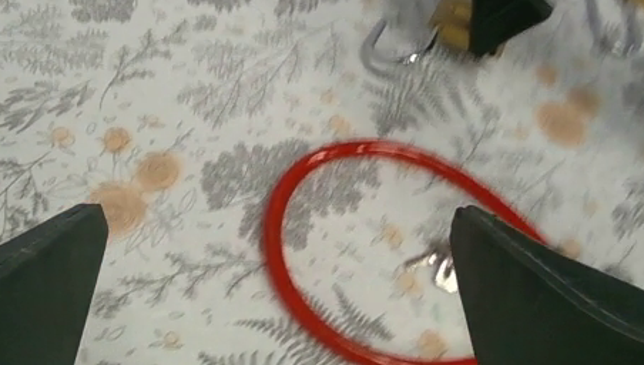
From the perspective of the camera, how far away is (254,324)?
379 millimetres

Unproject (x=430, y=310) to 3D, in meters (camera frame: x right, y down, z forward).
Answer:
(0.070, 0.082, 0.411)

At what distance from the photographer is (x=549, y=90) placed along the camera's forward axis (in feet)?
1.781

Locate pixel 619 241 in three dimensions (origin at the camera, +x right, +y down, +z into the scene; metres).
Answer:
(0.222, 0.043, 0.474)

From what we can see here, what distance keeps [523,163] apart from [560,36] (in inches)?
6.61

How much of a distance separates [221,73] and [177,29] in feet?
0.187

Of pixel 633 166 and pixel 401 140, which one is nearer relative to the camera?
pixel 401 140

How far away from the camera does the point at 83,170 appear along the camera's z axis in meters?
0.405

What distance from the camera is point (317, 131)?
1.522 feet

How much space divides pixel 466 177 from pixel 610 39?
25.8 cm

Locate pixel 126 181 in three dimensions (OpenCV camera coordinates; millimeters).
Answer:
(-133, -1, 408)

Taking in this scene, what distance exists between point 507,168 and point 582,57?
0.168 meters

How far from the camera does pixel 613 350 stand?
8.1 cm

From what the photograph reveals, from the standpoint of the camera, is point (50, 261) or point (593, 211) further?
point (593, 211)

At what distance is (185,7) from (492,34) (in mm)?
253

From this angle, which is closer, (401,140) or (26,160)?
(26,160)

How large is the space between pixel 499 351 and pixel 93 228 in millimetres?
91

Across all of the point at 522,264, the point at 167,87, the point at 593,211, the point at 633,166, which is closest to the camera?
the point at 522,264

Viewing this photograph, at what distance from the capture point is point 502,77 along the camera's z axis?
0.539 m

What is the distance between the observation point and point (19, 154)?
40.0cm

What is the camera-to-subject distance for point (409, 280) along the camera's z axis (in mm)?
419

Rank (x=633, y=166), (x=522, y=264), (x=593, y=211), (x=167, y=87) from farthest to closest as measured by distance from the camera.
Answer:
(x=633, y=166)
(x=593, y=211)
(x=167, y=87)
(x=522, y=264)

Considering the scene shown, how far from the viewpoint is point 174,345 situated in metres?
0.362
